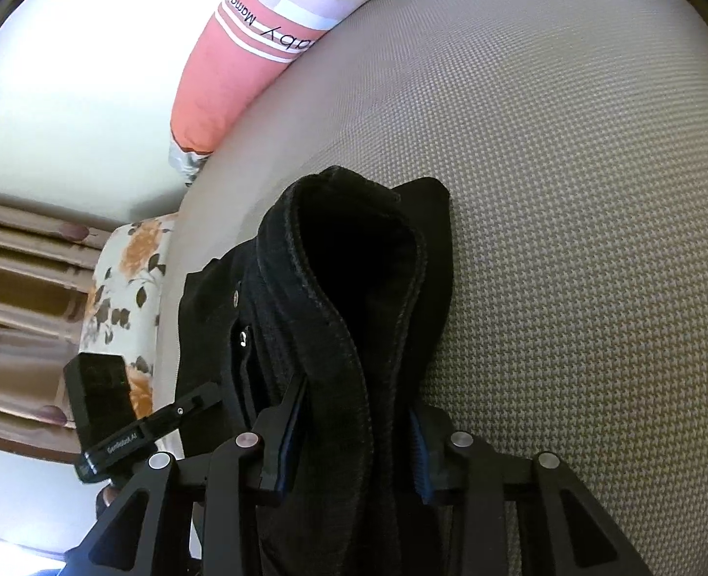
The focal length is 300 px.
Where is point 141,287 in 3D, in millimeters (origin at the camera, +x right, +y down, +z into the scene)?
(-542, -11, 626)

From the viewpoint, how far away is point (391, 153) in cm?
15.6

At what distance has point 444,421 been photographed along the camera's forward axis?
0.080 meters

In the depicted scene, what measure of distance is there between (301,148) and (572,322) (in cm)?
23.5

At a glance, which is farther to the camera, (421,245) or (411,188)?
(411,188)

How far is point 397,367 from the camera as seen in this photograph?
89 millimetres

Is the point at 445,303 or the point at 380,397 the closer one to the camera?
the point at 380,397

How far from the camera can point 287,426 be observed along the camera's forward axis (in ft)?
0.251

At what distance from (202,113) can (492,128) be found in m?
0.503

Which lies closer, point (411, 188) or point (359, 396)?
point (359, 396)

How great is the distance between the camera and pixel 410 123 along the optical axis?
150 millimetres

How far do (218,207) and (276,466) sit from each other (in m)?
0.398

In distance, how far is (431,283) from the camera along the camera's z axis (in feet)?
0.351

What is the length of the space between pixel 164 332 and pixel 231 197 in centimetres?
36.1

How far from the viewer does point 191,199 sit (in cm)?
57.6

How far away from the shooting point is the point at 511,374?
89mm

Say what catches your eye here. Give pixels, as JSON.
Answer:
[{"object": "thick waistband", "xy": [335, 287]}]

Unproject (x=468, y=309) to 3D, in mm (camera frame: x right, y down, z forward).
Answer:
(43, 8, 107)
